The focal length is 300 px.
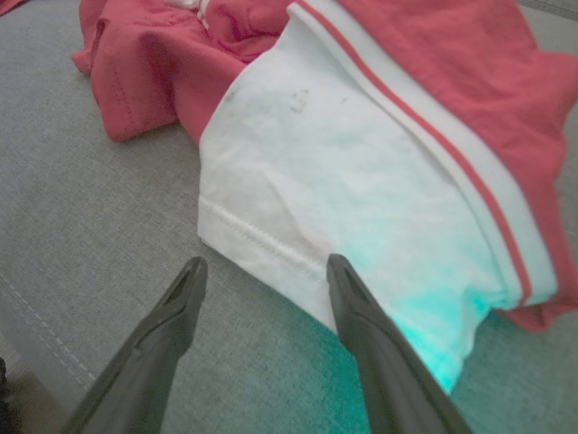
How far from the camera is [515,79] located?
4.95 inches

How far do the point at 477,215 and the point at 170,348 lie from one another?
0.337ft

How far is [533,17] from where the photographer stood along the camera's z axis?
277 mm

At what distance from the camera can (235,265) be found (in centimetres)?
13.1

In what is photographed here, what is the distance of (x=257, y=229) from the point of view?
0.122 metres

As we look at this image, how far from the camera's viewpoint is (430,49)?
13.4cm

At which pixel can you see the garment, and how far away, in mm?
(358, 181), 119 mm

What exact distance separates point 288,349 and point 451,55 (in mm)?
137

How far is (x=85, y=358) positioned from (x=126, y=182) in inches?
3.55

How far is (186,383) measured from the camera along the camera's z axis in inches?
4.40

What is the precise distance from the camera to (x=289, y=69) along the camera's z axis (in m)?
0.138

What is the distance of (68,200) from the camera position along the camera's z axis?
0.155m

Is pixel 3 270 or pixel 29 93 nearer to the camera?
pixel 3 270

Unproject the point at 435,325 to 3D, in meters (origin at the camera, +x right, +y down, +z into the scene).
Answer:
(0.048, 0.036, 0.099)

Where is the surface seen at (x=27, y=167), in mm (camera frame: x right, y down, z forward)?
(-160, -31, 168)

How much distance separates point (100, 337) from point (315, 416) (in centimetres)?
9.9

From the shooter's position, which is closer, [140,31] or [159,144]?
[140,31]
